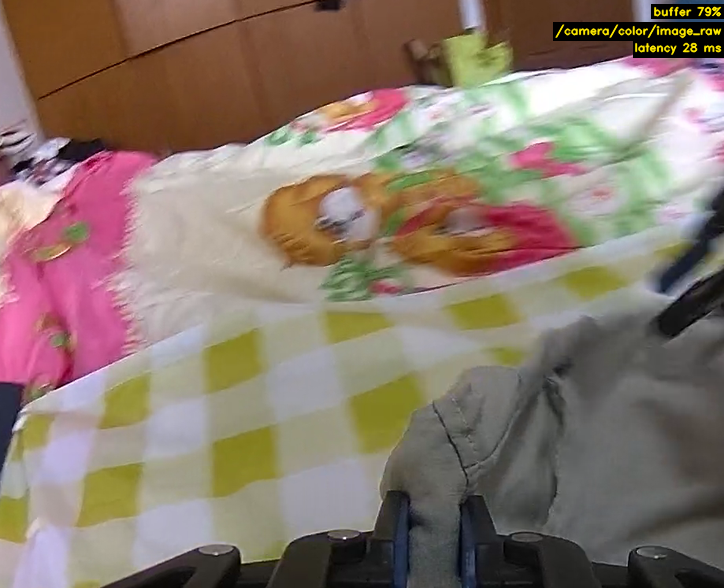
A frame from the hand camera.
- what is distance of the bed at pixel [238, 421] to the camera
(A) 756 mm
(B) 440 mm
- (B) 440 mm
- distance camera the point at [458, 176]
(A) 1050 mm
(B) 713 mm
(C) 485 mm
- (B) 713 mm
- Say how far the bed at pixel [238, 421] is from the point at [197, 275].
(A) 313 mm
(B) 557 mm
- (A) 313 mm
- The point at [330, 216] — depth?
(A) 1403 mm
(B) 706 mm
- (B) 706 mm
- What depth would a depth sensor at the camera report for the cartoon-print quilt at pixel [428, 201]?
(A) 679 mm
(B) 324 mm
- (A) 679 mm
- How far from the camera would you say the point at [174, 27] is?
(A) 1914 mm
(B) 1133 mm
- (A) 1914 mm
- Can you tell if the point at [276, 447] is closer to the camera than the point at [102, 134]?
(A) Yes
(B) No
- (A) Yes
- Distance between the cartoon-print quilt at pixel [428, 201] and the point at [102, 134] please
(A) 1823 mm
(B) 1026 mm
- (A) 1823 mm
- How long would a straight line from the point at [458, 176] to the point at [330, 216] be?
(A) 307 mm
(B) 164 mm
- (B) 164 mm
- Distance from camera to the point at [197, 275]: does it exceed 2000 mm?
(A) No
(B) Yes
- (A) No
